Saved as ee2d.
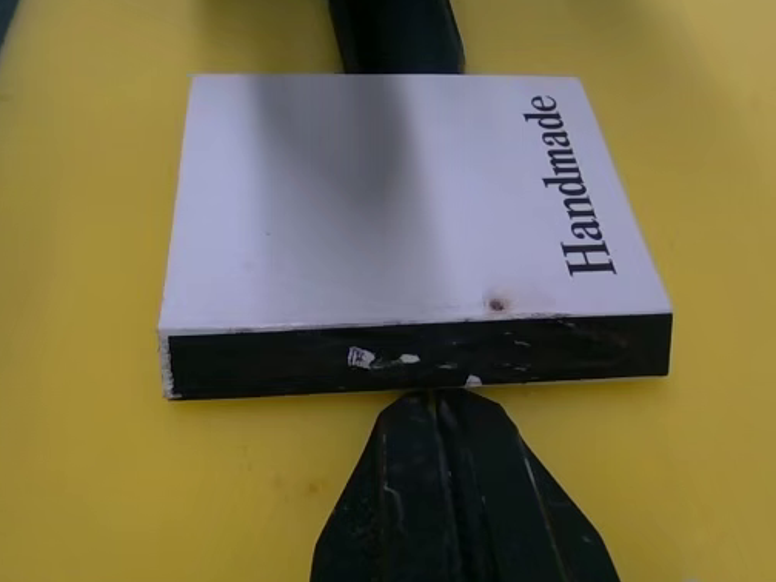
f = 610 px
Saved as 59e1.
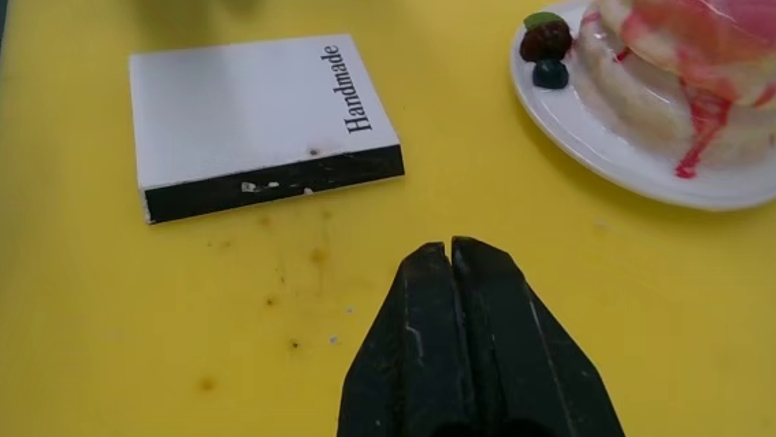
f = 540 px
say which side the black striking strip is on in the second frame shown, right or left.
Left.
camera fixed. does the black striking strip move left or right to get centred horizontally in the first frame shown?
Left.
